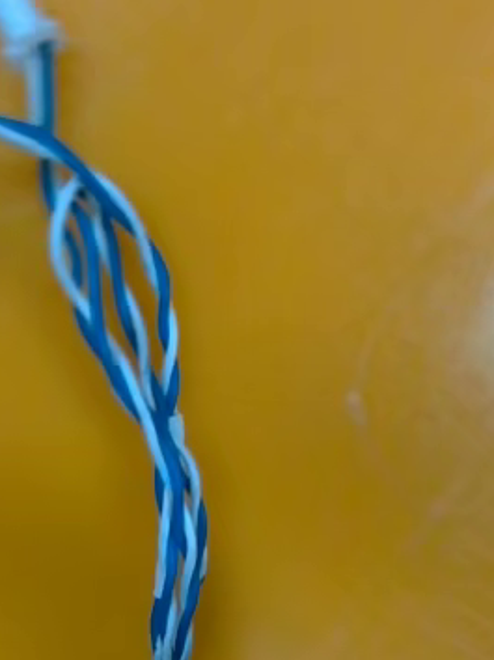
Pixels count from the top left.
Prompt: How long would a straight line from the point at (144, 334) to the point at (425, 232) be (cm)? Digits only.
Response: 3.4

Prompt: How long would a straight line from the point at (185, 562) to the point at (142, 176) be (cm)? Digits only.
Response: 4.7

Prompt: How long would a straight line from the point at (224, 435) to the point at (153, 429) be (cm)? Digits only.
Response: 0.9

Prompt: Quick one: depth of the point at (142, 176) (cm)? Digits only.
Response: 8.3

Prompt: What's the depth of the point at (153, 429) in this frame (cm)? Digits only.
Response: 8.7

